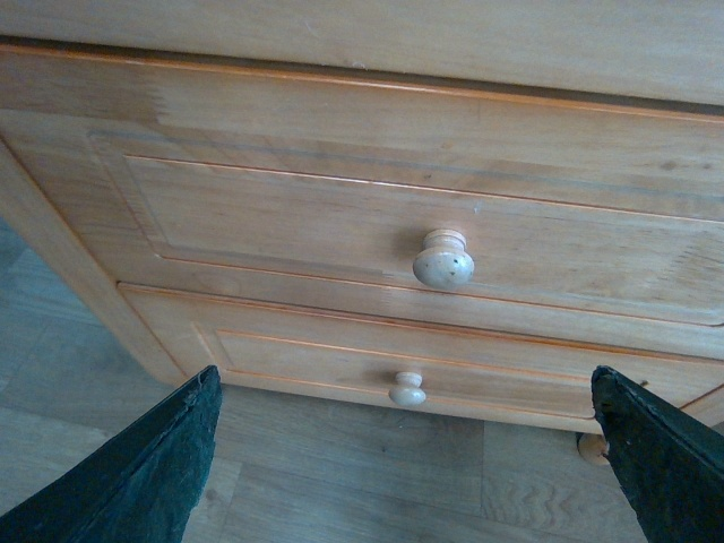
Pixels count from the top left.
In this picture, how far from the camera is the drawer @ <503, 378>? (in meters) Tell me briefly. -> The camera is separated from the drawer @ <503, 378> by 0.30 m.
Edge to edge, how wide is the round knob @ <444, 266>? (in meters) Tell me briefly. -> From the image, the width of the round knob @ <444, 266> is estimated at 0.02 m.
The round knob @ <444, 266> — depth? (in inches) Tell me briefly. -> The camera is separated from the round knob @ <444, 266> by 7 in.
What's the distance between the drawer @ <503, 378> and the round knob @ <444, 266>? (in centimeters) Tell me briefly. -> The vector from the drawer @ <503, 378> to the round knob @ <444, 266> has a length of 15 cm.
